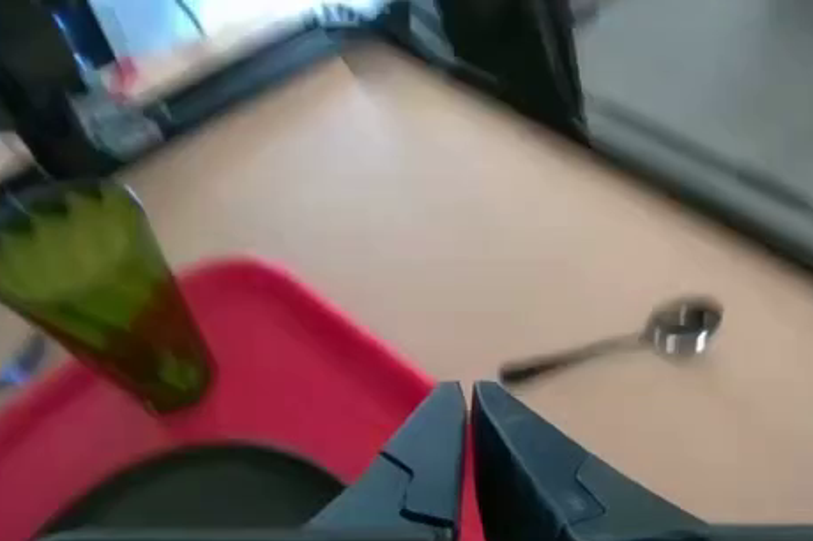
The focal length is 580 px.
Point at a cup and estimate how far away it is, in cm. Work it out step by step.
Location: (69, 264)
Endpoints: (68, 349), (152, 233)
Size in pixels = sqrt((152 - 68)^2 + (349 - 233)^2) = 143 px
Actual size ≈ 8.7 cm
Depth = focal length * actual size / size in pixels = 580 * 8.7 / 143 = 35.3 cm
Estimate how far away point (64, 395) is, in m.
0.459
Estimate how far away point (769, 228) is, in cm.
49.8
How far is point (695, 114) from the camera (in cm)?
218.5
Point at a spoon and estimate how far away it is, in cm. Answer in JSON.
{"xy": [683, 324], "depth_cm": 46.3}
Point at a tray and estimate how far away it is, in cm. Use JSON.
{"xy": [313, 391], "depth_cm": 45.2}
